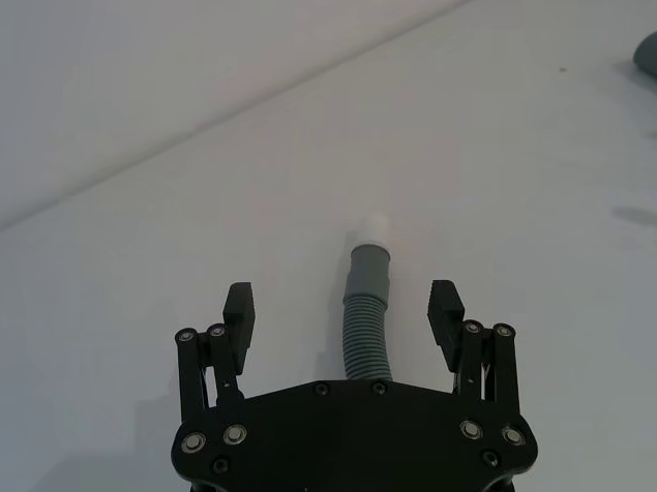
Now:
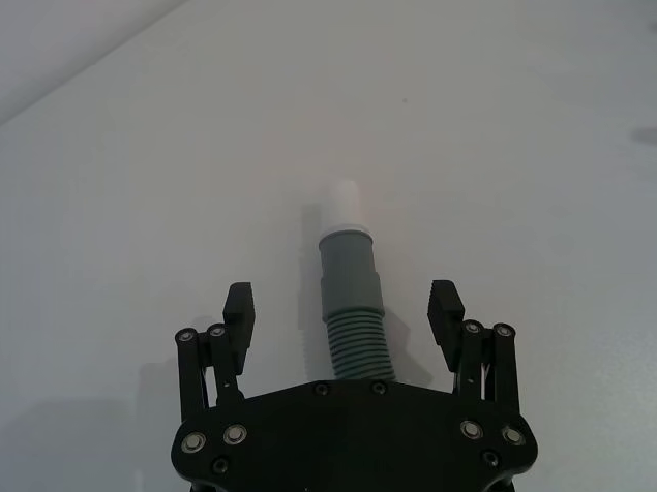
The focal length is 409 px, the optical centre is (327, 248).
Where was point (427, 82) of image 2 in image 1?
[456, 159]
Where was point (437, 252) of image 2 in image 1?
[434, 272]
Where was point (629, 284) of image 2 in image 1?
[582, 317]
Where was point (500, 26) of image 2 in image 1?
[524, 125]
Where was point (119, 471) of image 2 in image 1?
hidden
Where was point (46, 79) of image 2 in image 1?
[198, 132]
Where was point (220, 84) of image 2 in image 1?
[308, 146]
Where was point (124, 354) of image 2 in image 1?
[212, 302]
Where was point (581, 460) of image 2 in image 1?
hidden
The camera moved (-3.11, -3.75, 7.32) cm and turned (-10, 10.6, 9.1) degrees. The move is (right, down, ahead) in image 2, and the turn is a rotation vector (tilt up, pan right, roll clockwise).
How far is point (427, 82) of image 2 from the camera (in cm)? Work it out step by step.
Match in image 1: (456, 159)
Lens distortion: small
Corrected for the turn = (456, 159) rotated by (10, -10.6, -9.1) degrees = (360, 71)
Parallax in x = 360 - 427 = -67 px
Pixels from centre = 360 - 327 = 33 px
Depth = (focal length × move right - pixels from centre × move ahead) / parallax = (409 × (-3.11) - 33 × 7.32) / (-67) = (-1271.99 - 241.56) / (-67) = -1513.55 / (-67) = 22.6 cm
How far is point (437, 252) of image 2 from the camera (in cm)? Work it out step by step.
Match in image 1: (434, 272)
Lens distortion: small
Corrected for the turn = (434, 272) rotated by (10, -10.6, -9.1) degrees = (353, 190)
Parallax in x = 353 - 437 = -84 px
Pixels from centre = 353 - 327 = 26 px
Depth = (focal length × move right - pixels from centre × move ahead) / parallax = (409 × (-3.11) - 26 × 7.32) / (-84) = (-1271.99 - 190.32) / (-84) = -1462.31 / (-84) = 17.4 cm
